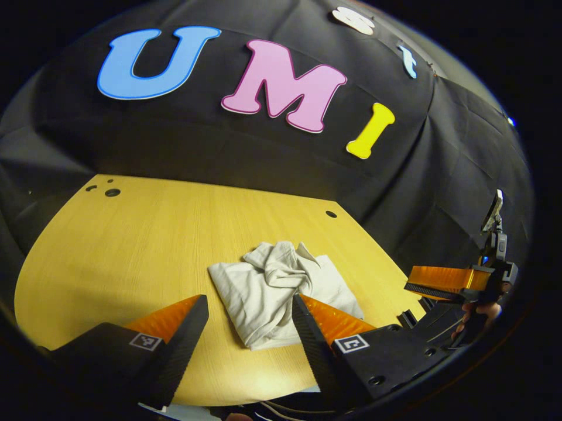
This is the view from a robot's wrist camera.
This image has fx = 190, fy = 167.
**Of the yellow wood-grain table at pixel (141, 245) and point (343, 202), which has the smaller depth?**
yellow wood-grain table at pixel (141, 245)

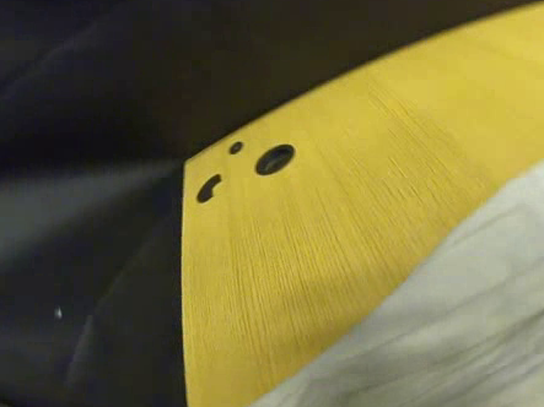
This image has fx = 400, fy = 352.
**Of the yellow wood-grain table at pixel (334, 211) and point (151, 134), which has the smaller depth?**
yellow wood-grain table at pixel (334, 211)

